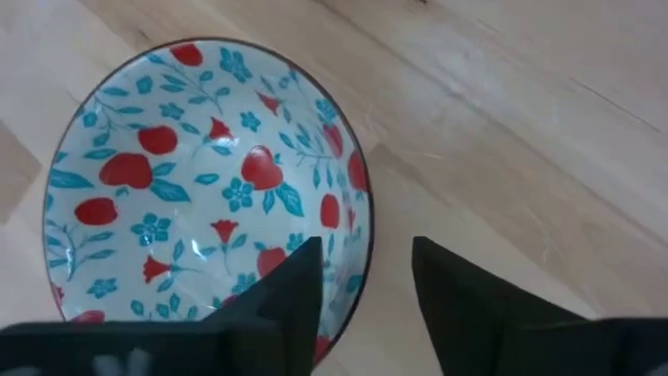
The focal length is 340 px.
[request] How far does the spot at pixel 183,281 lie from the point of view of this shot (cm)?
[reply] 14.8 cm.
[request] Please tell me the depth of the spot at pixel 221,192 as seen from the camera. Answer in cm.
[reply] 15.8 cm.
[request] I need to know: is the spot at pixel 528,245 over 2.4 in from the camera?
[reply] Yes.
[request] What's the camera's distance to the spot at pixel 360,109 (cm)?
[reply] 15.4 cm.
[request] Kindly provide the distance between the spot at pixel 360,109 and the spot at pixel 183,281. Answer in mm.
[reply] 110 mm.
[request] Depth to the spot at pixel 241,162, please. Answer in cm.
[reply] 15.5 cm.
